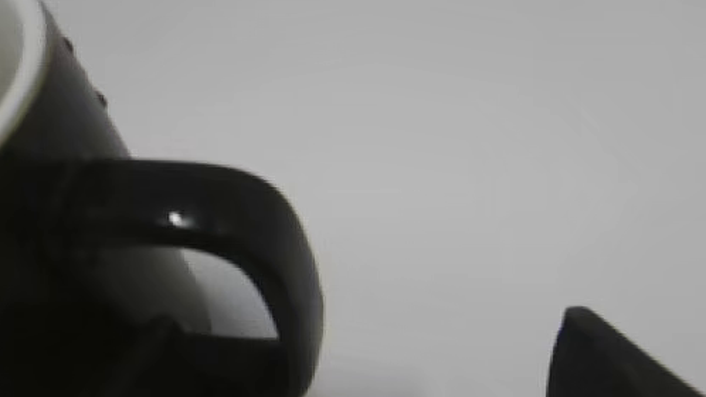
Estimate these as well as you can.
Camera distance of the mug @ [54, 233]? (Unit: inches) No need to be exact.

4 inches.

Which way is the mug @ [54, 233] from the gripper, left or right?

Left.

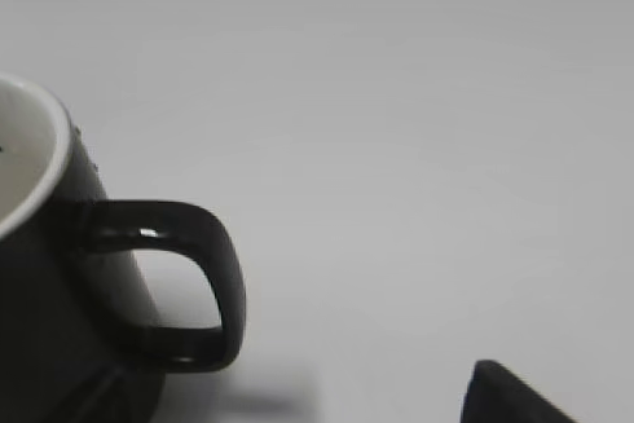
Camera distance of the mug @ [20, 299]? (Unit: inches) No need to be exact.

5 inches.

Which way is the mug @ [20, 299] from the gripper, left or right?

Left.

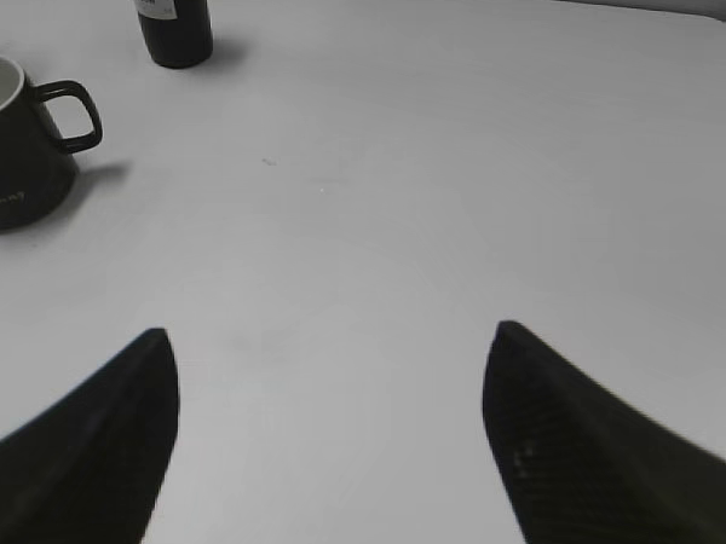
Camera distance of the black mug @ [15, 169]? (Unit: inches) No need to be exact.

15 inches.

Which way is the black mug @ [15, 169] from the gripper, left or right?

Left.

